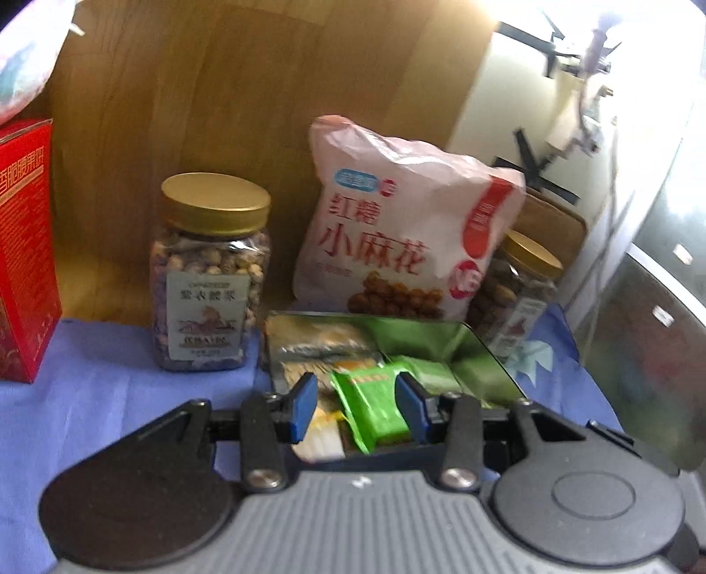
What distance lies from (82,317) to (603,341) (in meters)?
0.80

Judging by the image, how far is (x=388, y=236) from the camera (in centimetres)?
28.5

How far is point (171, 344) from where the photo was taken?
236 mm

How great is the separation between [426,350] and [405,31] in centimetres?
31.6

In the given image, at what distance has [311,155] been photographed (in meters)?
0.28

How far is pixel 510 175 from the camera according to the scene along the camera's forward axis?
1.045 ft

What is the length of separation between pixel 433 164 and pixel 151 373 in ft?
1.01

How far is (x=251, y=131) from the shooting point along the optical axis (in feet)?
0.81

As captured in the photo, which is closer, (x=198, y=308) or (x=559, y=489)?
(x=559, y=489)

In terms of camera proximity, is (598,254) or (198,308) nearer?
(198,308)

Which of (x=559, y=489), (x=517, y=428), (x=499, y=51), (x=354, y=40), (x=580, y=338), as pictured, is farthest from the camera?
(x=580, y=338)

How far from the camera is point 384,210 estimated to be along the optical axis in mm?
273

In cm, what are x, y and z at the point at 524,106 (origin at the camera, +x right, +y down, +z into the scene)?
(20.3, -24.4, 31.9)

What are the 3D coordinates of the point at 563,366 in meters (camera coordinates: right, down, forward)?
(0.332, 0.103, 0.462)

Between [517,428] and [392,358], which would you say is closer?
[517,428]

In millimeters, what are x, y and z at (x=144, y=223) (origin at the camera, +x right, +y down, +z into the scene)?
(-203, -75, 252)

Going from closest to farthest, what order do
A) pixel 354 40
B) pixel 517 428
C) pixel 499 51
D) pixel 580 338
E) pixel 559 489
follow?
pixel 559 489 < pixel 517 428 < pixel 354 40 < pixel 499 51 < pixel 580 338

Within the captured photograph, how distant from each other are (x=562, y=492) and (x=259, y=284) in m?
0.24

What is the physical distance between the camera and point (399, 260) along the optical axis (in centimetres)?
29.6

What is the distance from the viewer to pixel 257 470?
0.191 ft

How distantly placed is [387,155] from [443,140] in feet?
0.35

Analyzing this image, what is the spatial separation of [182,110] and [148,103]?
33 mm

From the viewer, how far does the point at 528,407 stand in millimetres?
89
